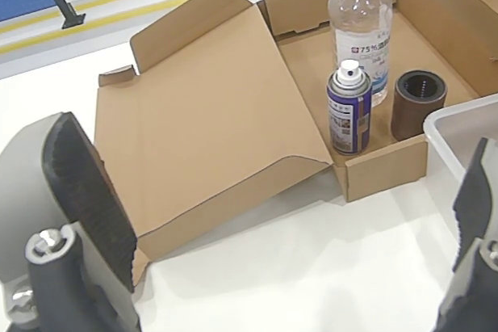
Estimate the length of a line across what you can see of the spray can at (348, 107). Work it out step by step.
Physical size ~ 4.3 cm
Opposite edges: (327, 109), (371, 105)
Size in pixels = sqrt((371 - 327)**2 + (109 - 105)**2) = 44 px
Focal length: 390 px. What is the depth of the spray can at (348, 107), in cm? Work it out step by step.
Distance from the camera = focal length * physical size / size in pixels = 390 * 4.3 / 44 = 38.1 cm
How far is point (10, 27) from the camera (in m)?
2.51
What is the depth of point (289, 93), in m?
0.42
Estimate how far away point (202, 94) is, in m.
0.49
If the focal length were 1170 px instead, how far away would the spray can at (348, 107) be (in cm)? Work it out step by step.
Distance from the camera = focal length * physical size / size in pixels = 1170 * 4.3 / 44 = 114.3 cm
